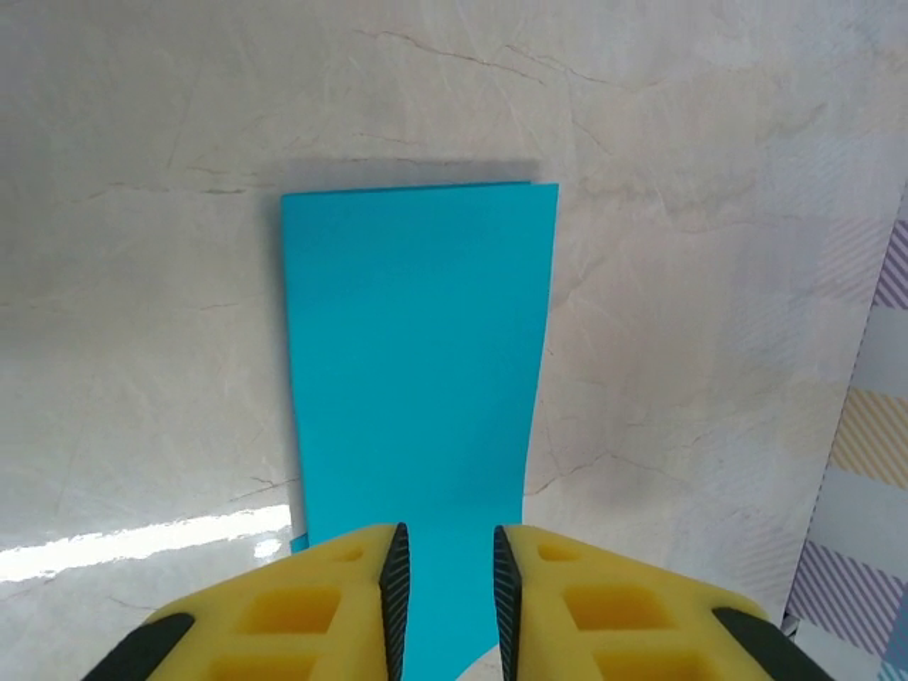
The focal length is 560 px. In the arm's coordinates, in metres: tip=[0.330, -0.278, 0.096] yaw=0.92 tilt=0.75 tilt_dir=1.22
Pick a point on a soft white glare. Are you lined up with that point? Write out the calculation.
Soft white glare: pixel (23, 563)
Spot straight below the gripper: (257, 420)
Error right in the image ≈ -0.054 m
Error up in the image ≈ -0.020 m
Image right, in the arm's axes = (cos(yaw), sin(yaw)) = (cos(0.92), sin(0.92)) = (0.606, 0.796)
Image up, in the arm's axes = (-sin(yaw), cos(yaw)) = (-0.796, 0.606)
Move = error right · image right + error up · image up = -0.054 · (0.606, 0.796) + (-0.020) · (-0.796, 0.606) = (-0.017, -0.055) m
Target = tip + move = (0.330, -0.278) + (-0.017, -0.055) = (0.313, -0.333) m
Length of the move = √((-0.017)² + (-0.055)²) = 0.058 m
Lined up (within 0.02 m)? 0.058 ≥ 0.02, so no
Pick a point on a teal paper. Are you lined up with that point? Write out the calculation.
Teal paper: pixel (417, 287)
Spot straight below the gripper: (257, 420)
Error right in the image ≈ 0.051 m
Error up in the image ≈ 0.031 m
Image right, in the arm's axes = (cos(yaw), sin(yaw)) = (cos(0.92), sin(0.92)) = (0.606, 0.796)
Image up, in the arm's axes = (-sin(yaw), cos(yaw)) = (-0.796, 0.606)
Move = error right · image right + error up · image up = 0.051 · (0.606, 0.796) + 0.031 · (-0.796, 0.606) = (0.006, 0.059) m
Target = tip + move = (0.330, -0.278) + (0.006, 0.059) = (0.336, -0.219) m
Length of the move = √(0.006² + 0.059²) = 0.059 m
Lined up (within 0.02 m)? 0.059 ≥ 0.02, so no
